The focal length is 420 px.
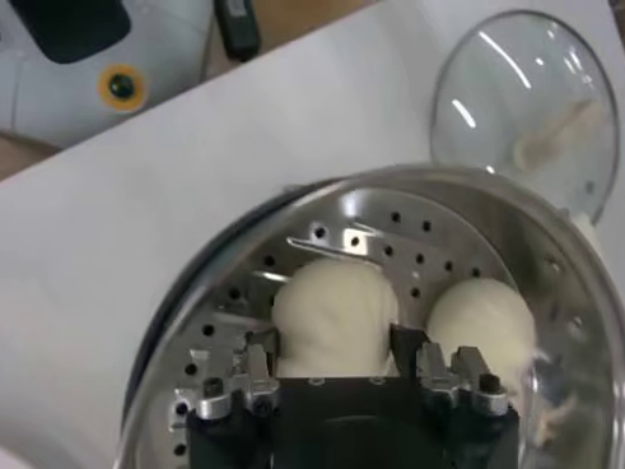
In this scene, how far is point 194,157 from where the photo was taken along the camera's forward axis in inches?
14.95

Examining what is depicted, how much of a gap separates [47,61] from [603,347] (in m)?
0.979

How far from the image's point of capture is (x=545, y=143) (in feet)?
1.479

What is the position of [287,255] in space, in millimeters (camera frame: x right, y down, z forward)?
(-15, 12, 250)

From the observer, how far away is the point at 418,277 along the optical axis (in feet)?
0.921

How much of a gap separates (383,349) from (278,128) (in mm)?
254

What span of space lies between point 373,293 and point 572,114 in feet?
1.229

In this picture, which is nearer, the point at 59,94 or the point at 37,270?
the point at 37,270

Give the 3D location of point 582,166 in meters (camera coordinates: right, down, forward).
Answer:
(0.340, -0.085, 0.523)

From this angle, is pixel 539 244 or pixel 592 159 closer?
pixel 539 244

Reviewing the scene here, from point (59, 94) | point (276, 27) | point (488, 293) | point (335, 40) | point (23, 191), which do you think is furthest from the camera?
point (276, 27)

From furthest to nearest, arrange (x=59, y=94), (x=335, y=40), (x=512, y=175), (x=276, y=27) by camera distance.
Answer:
(x=276, y=27) > (x=59, y=94) > (x=512, y=175) > (x=335, y=40)

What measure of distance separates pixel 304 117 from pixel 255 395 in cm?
31.6

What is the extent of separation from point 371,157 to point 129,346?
0.950ft

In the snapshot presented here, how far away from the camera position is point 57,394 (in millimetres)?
346

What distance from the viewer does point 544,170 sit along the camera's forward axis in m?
0.505

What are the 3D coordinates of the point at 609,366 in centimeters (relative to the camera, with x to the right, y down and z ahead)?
(18.8, 8.4, 26.1)

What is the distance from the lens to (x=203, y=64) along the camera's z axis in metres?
0.936

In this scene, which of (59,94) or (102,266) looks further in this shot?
(59,94)

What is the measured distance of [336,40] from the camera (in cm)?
42.5

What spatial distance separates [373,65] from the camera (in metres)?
0.437

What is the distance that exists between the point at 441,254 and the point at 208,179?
216 mm

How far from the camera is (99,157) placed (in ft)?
1.165
